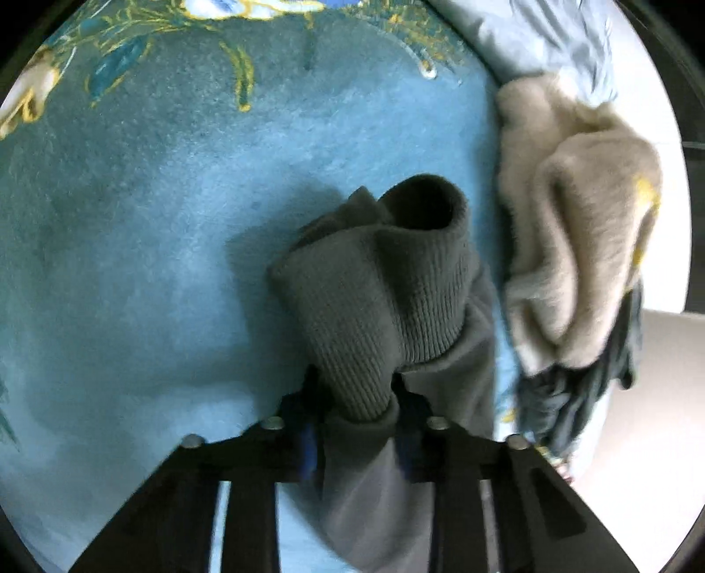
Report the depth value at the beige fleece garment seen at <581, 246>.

157 mm

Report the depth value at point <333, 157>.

138 mm

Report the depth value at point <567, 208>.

154 mm

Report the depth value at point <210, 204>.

109 mm

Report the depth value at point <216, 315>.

115 mm

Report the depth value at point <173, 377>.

105 mm

